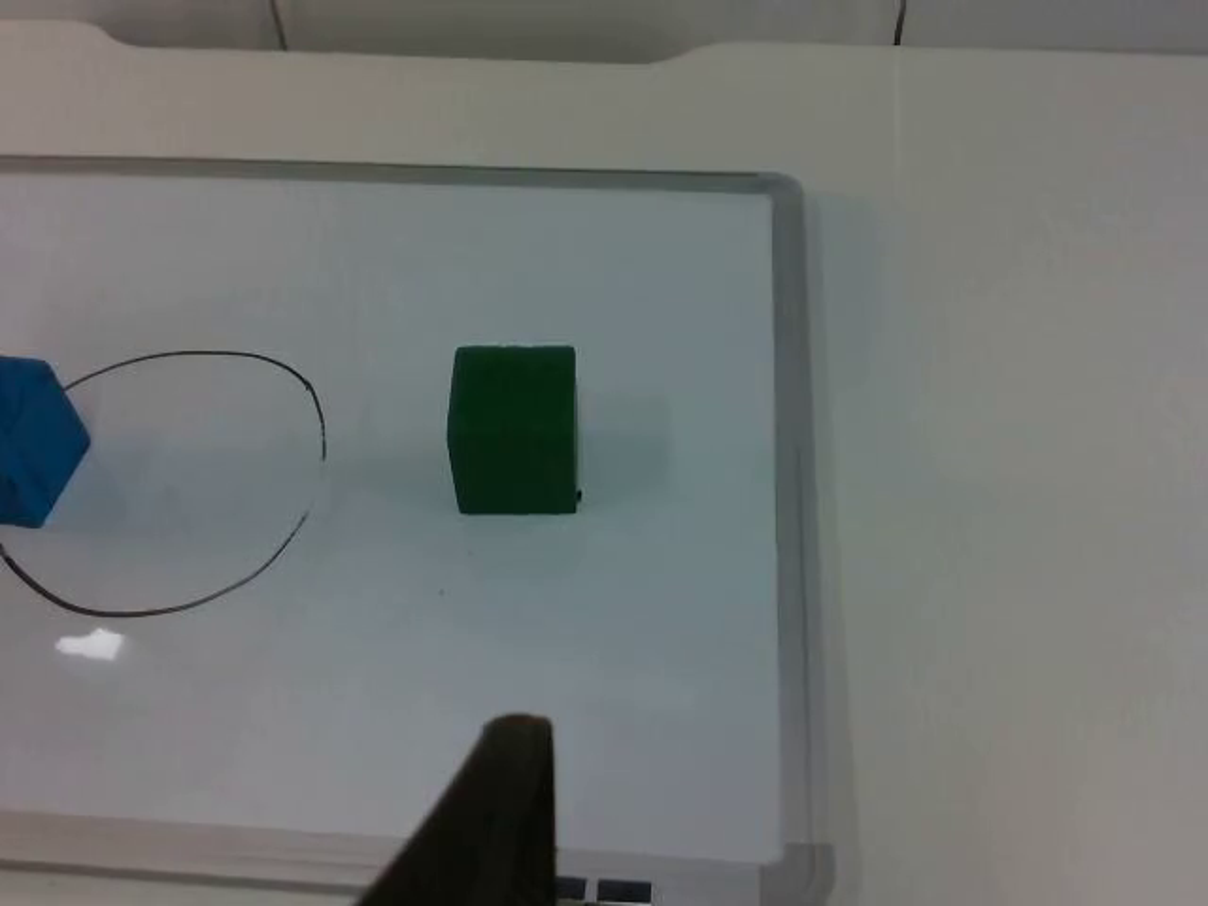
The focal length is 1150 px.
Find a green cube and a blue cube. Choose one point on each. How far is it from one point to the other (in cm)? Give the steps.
Green cube: at (514, 419), depth ≈ 43.2 cm
Blue cube: at (44, 435), depth ≈ 45.1 cm
Gap in the image plane ≈ 18.4 cm
Depth gap = 45.1 - 43.2 = 1.9 cm
Distance = sqrt(gap in the image plane^2 + depth gap^2) = sqrt(18.4^2 + 1.9^2) = 18.5 cm
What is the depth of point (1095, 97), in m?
0.646
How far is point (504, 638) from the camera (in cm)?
43.2
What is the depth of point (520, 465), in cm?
44.3
